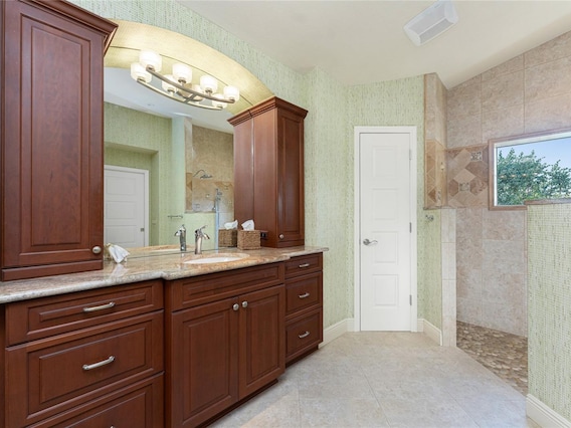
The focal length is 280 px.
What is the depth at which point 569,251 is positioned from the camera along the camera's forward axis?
1470 mm

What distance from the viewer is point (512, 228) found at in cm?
300

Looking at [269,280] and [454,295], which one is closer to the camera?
[269,280]

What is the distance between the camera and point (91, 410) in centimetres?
119

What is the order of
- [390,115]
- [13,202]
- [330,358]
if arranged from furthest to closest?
[390,115] → [330,358] → [13,202]

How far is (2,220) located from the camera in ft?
3.84

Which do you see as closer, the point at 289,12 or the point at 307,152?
the point at 289,12

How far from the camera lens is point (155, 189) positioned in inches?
80.4

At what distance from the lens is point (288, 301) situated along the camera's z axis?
88.5 inches

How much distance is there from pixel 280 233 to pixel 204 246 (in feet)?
2.22

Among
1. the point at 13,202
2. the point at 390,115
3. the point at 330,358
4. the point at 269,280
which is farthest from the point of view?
the point at 390,115

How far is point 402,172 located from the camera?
122 inches

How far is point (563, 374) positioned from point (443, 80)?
3045 mm

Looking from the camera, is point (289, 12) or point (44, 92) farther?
point (289, 12)

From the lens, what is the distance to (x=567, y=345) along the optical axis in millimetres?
1458

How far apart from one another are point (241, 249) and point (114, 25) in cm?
169

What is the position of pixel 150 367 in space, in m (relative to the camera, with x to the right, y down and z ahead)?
(-0.67, 0.76, 1.37)

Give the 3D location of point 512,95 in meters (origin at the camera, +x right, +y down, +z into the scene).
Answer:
(2.49, -1.30, 2.99)

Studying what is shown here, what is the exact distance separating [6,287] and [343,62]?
2.94m

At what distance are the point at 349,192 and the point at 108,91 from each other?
2374 millimetres

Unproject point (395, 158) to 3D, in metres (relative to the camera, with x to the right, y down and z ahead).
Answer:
(1.26, -0.64, 3.12)

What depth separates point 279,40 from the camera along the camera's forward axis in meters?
2.35

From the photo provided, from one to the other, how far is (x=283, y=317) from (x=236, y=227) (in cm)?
96
